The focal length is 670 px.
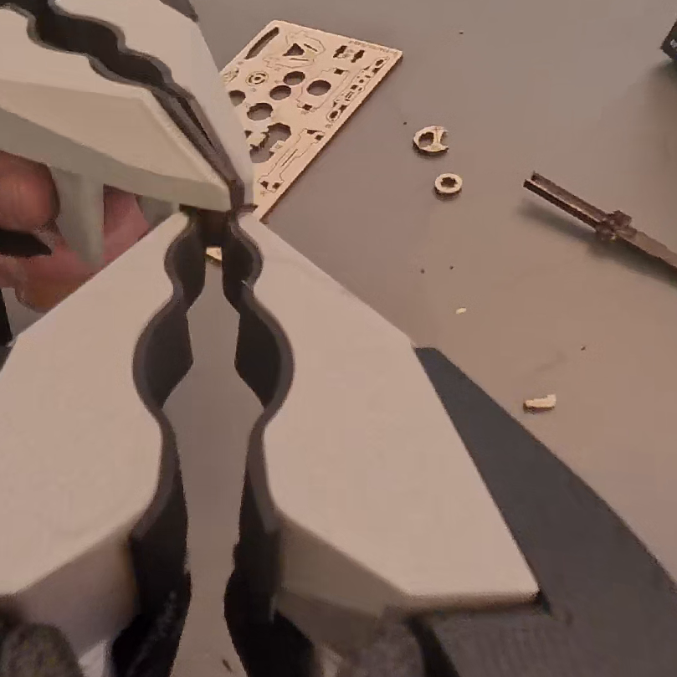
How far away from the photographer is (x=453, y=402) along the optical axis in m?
0.091

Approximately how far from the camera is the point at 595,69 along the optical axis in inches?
14.15

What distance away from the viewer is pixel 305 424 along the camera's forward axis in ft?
0.275

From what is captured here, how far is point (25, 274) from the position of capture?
0.694ft

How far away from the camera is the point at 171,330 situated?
0.098 meters

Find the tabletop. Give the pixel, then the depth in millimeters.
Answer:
(544, 86), 356 millimeters

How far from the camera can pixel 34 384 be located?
0.082 meters
